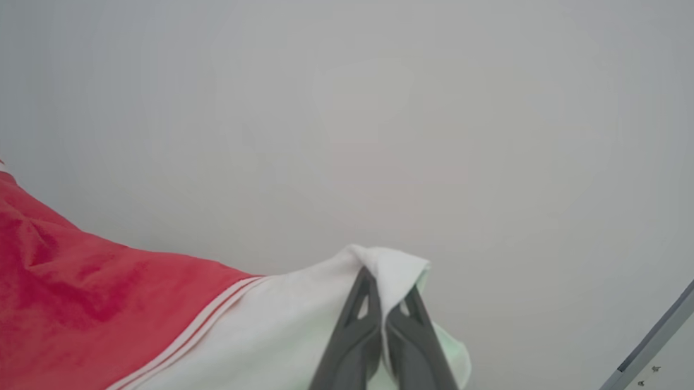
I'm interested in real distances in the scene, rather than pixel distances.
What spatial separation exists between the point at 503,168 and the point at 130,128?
66.9 centimetres

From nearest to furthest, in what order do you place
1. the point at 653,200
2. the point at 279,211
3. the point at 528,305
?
the point at 653,200 < the point at 528,305 < the point at 279,211

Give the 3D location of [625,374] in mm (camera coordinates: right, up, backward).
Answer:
(463, -298, -518)

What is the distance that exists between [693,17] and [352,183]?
0.468 meters

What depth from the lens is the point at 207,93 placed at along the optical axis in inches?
24.08

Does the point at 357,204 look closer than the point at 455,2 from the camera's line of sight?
No

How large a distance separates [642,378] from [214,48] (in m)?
0.882

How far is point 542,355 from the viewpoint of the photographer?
0.536 metres

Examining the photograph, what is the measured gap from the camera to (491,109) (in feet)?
1.489

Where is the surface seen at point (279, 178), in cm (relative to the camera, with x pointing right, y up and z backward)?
(-11.4, 2.8, -61.0)

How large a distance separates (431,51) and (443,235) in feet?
0.869

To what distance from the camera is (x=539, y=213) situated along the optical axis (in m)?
0.465

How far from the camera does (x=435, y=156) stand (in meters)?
0.498

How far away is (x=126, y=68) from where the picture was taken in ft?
2.159

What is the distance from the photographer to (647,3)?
36.3 centimetres

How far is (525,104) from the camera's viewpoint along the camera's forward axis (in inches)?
17.19

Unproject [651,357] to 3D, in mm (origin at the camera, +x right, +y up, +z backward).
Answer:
(485, -260, -491)

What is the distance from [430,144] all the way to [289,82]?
0.773ft

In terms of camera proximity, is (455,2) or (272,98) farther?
(272,98)

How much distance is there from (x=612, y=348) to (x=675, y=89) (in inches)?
15.09

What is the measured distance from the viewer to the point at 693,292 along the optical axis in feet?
1.431

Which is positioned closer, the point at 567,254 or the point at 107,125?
the point at 567,254

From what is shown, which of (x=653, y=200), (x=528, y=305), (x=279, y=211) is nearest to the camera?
(x=653, y=200)
